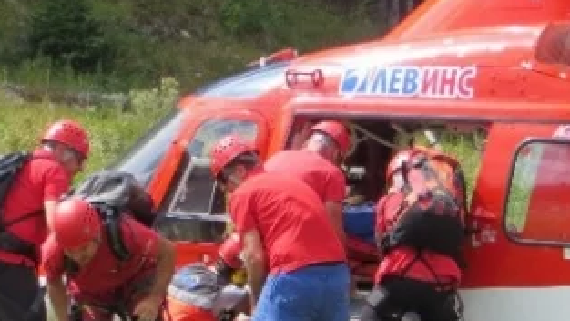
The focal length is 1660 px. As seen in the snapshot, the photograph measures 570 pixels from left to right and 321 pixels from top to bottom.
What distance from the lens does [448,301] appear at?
30.0 feet

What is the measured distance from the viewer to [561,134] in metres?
9.18

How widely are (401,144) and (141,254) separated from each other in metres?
2.81

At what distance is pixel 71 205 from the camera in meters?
8.03

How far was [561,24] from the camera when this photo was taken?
936 centimetres

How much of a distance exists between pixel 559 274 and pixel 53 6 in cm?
3528

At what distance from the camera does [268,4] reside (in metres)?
51.0

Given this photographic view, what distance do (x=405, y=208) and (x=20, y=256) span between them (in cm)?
208

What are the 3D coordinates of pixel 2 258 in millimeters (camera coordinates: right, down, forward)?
(-1496, 516, 8776)

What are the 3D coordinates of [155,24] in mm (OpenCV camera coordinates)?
(-3773, -3960, 48473)

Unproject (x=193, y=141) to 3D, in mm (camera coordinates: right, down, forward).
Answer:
(-565, -119, 10310)

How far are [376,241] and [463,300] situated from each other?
0.69 metres

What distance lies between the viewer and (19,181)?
348 inches

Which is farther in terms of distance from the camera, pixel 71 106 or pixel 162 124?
pixel 71 106

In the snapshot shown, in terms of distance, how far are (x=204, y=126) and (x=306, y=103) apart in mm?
729

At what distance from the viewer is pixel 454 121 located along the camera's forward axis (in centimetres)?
948

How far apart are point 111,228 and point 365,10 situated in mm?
45814

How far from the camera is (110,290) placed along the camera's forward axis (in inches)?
333

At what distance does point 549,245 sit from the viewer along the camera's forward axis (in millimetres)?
9185

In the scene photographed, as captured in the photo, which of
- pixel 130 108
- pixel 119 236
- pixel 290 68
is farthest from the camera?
pixel 130 108

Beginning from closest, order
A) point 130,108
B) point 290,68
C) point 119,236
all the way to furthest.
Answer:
point 119,236 < point 290,68 < point 130,108
